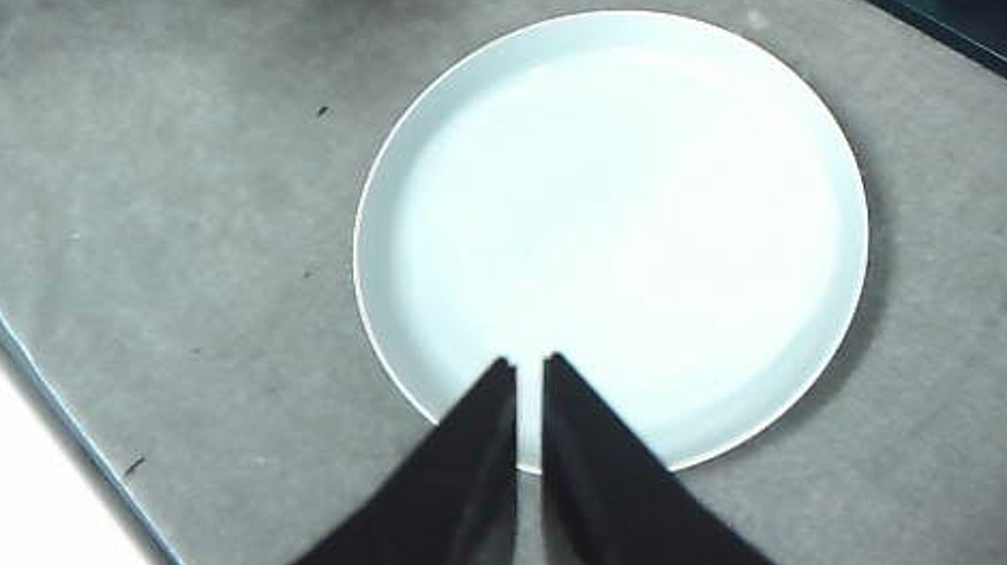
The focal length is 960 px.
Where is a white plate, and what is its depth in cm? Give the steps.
Pixel: (620, 191)
Opposite edges: (354, 243), (866, 236)
Size in pixels = sqrt((866 - 354)^2 + (243 - 236)^2) = 512 px
True size ≈ 18.5 cm
Depth = focal length * true size / size in pixels = 960 * 18.5 / 512 = 34.7 cm
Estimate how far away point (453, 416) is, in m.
0.104
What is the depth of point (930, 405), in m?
0.315
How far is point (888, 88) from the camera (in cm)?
37.3
